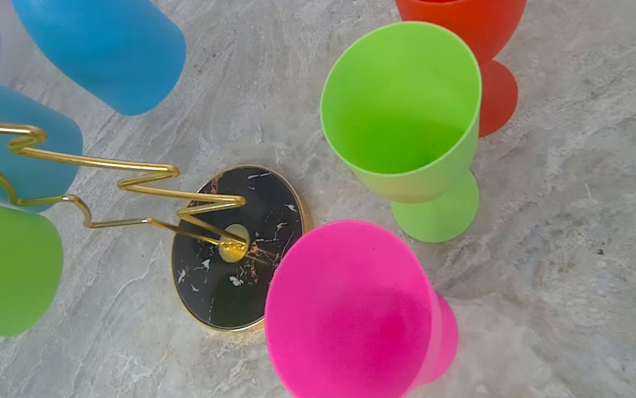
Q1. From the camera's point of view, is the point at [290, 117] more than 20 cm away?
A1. yes

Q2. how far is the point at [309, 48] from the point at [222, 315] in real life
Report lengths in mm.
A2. 285 mm

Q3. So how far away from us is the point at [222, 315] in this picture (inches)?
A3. 15.0 in

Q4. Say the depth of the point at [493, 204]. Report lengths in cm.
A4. 33.3 cm

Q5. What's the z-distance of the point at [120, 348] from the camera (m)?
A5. 0.441 m

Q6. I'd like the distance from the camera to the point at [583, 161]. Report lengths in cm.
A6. 31.4 cm

